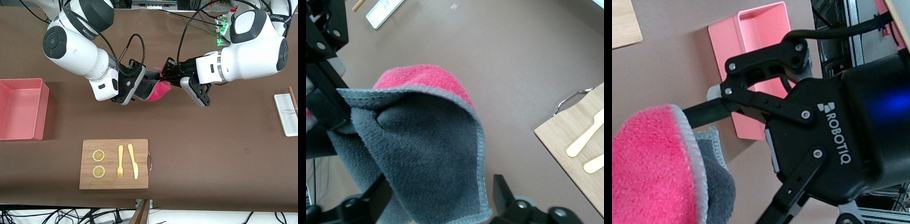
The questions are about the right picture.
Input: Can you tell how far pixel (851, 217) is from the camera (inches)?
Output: 9.1in.
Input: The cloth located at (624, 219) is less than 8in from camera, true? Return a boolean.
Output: True
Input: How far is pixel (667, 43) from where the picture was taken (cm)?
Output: 71.2cm.
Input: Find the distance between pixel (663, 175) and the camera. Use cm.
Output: 16.0cm.
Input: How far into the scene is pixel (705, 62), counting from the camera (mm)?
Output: 813mm.
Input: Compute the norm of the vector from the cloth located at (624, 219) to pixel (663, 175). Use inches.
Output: 1.1in.
